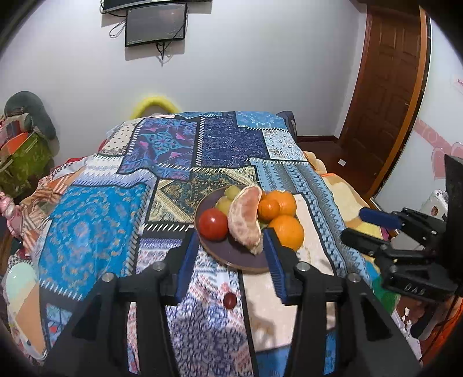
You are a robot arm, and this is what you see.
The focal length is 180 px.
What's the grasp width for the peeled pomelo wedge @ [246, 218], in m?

0.047

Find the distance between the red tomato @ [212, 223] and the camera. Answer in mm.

265

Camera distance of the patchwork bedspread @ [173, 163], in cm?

43.6

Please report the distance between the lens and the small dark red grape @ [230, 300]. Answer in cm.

20.8

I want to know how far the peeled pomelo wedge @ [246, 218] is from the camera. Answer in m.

0.265

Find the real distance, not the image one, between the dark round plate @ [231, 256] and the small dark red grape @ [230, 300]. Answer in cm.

7.1

